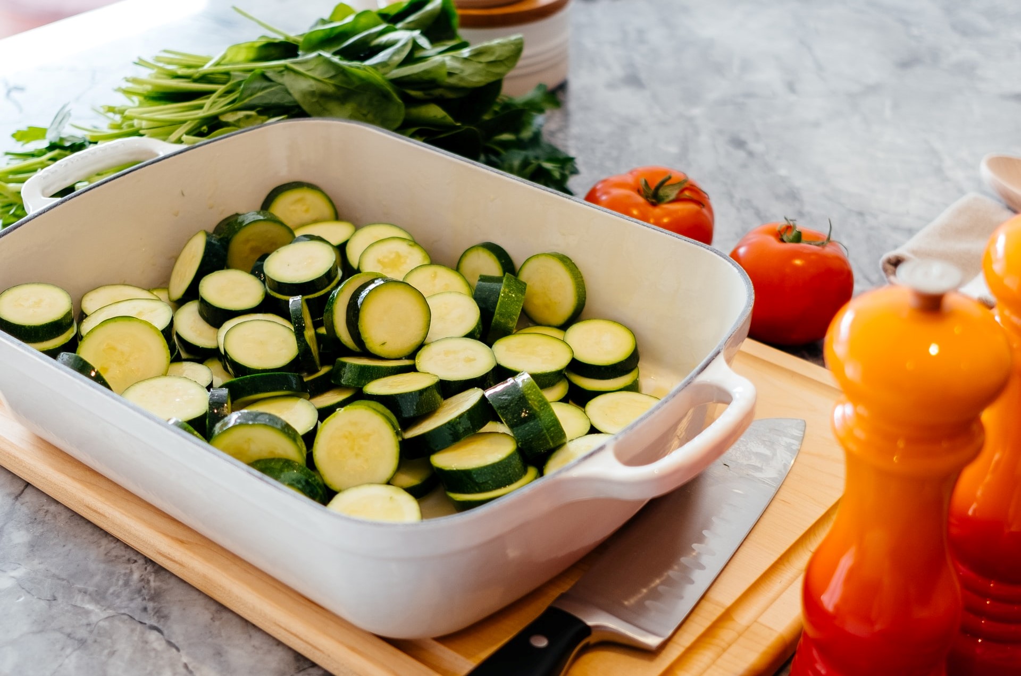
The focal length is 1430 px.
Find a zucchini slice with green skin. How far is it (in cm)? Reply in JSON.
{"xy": [479, 464], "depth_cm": 69.6}
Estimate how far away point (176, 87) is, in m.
1.028
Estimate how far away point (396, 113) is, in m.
0.943
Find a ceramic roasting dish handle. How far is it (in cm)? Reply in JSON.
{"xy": [676, 461], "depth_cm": 61.5}
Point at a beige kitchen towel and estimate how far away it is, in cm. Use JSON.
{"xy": [956, 241], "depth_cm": 95.7}
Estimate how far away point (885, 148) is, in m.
1.168
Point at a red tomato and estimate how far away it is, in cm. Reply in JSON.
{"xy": [793, 282], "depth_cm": 88.7}
